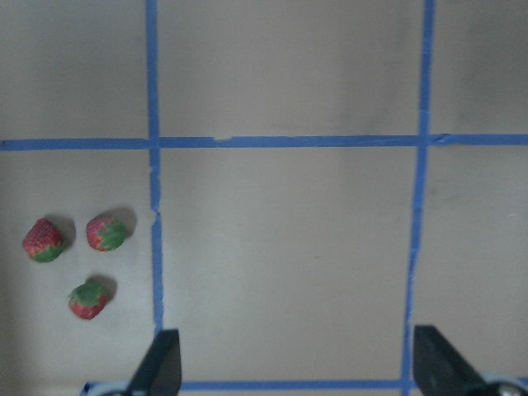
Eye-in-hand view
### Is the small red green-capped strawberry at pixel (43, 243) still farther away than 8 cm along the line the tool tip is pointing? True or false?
True

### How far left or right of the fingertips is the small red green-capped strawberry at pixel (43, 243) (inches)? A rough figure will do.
left by 8

